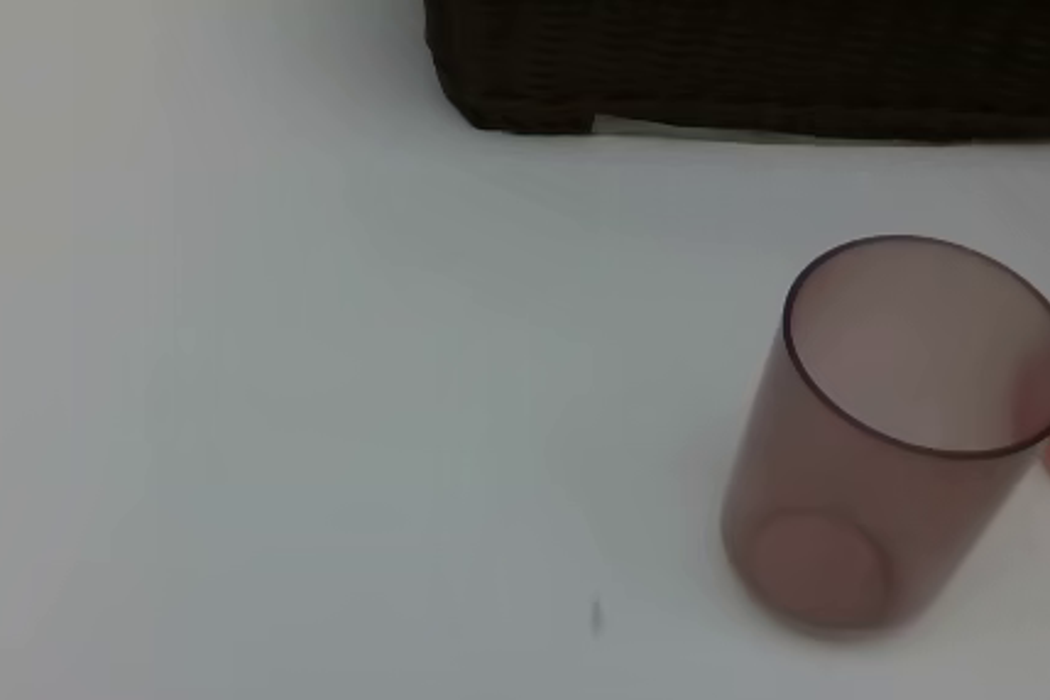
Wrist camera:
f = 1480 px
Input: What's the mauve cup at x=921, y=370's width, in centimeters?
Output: 6.8
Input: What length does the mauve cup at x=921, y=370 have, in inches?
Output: 4.5
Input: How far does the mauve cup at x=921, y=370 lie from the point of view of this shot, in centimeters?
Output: 41.2
